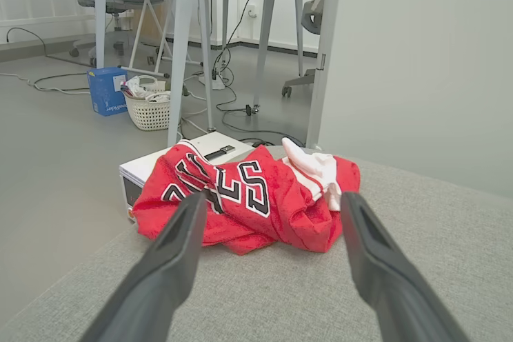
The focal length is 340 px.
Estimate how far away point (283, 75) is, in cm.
235.2
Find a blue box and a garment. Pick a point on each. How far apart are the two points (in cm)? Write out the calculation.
Blue box: at (107, 77), depth ~ 147.1 cm
Garment: at (267, 207), depth ~ 30.8 cm
Gap in the image plane ~ 82.6 cm
Depth gap = 147.1 - 30.8 = 116.3 cm
Straight-line distance = sqrt(gap in the image plane**2 + depth gap**2) = sqrt(82.6**2 + 116.3**2) = 142.6 cm
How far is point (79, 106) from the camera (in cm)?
168.3
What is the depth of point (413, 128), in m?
0.67
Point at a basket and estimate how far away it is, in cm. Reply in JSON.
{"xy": [150, 114], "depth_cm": 138.0}
